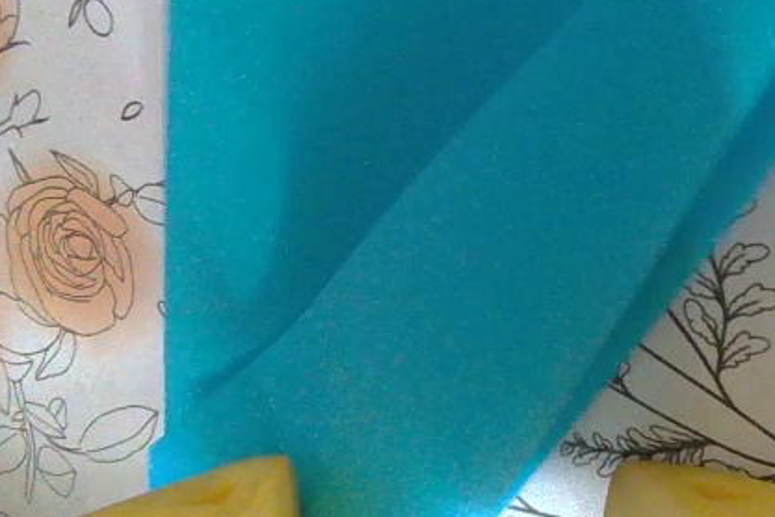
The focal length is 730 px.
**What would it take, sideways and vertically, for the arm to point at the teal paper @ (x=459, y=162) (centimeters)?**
Left: 0.1 centimeters, up: 4.2 centimeters

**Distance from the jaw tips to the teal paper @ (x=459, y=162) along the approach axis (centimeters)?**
0.8 centimeters

